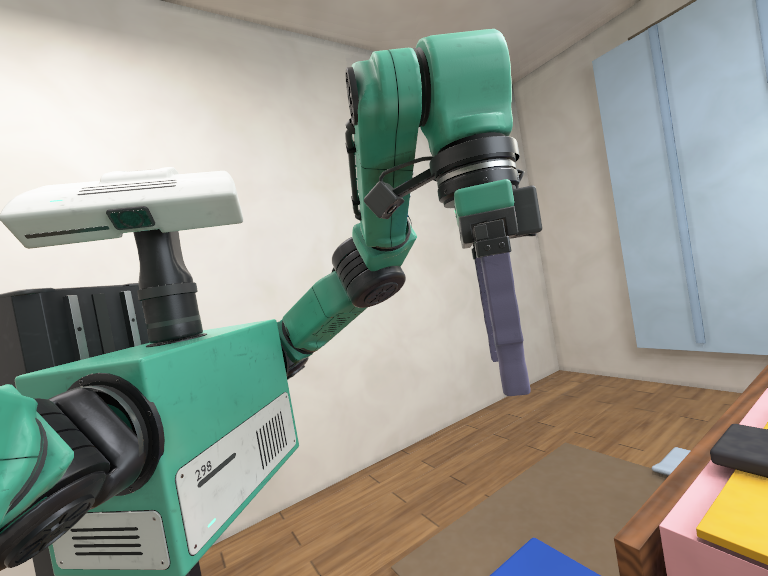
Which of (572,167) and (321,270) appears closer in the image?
(321,270)

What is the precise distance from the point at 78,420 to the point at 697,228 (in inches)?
125.52

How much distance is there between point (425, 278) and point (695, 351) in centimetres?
201.4

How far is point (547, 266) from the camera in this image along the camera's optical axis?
342.6 centimetres

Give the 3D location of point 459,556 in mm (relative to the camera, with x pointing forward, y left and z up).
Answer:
(1452, -307, -1092)

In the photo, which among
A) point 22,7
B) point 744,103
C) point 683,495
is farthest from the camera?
point 744,103

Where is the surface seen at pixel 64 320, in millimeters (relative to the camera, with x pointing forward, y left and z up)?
(438, 392, -40)

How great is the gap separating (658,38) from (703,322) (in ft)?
6.357

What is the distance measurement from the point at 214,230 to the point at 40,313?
63.65 inches

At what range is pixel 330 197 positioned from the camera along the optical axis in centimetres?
229.8

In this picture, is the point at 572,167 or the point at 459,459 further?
the point at 572,167

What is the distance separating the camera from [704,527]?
81.4 centimetres

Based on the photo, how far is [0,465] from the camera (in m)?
0.199

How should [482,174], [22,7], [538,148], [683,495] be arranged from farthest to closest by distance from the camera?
[538,148], [22,7], [683,495], [482,174]

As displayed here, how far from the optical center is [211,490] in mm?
376

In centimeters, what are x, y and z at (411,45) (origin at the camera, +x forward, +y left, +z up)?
(257.7, -19.9, 175.1)

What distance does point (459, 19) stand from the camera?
2393 millimetres

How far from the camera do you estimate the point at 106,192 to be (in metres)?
0.382

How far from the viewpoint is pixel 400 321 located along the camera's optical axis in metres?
2.521

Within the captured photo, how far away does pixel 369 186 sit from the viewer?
0.342 m

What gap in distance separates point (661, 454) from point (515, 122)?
114.08 inches

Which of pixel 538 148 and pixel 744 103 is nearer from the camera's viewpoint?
pixel 744 103

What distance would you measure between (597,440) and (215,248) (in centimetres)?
246.6
